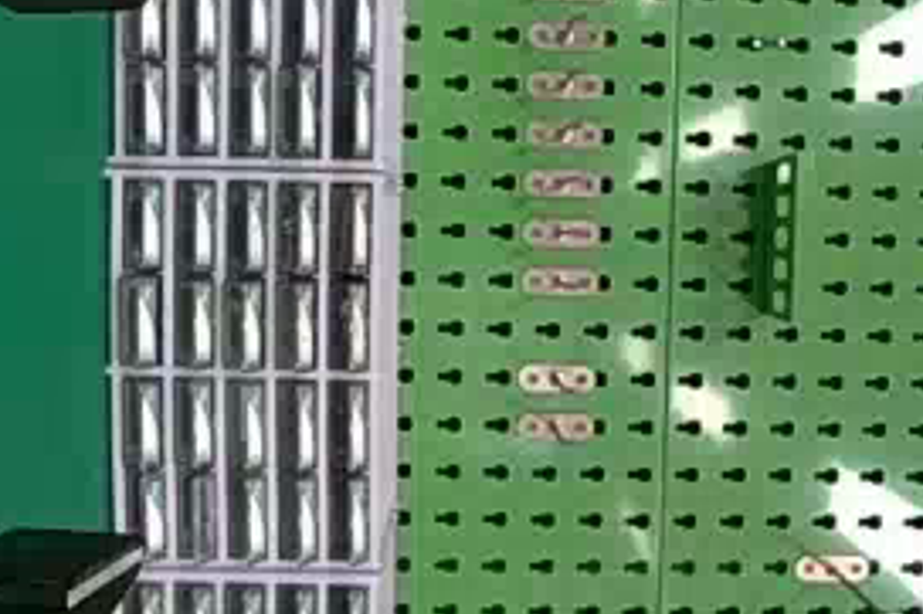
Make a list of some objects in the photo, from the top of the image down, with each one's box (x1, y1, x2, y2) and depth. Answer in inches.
silver metal part: [529, 20, 611, 51], 29.2 in
silver metal part: [526, 71, 607, 102], 29.3 in
silver metal part: [526, 122, 607, 149], 29.4 in
silver metal part: [526, 170, 604, 200], 29.5 in
silver metal part: [126, 180, 163, 271], 23.2 in
silver metal part: [176, 180, 217, 275], 23.3 in
silver metal part: [227, 183, 268, 275], 23.2 in
silver metal part: [523, 220, 604, 251], 29.6 in
silver metal part: [523, 268, 604, 295], 29.7 in
silver metal part: [122, 278, 163, 366], 23.2 in
silver metal part: [227, 282, 265, 373], 23.2 in
silver metal part: [343, 282, 370, 373], 23.6 in
silver metal part: [519, 363, 597, 397], 29.9 in
silver metal part: [346, 383, 370, 475], 23.9 in
silver metal part: [516, 414, 597, 444], 30.0 in

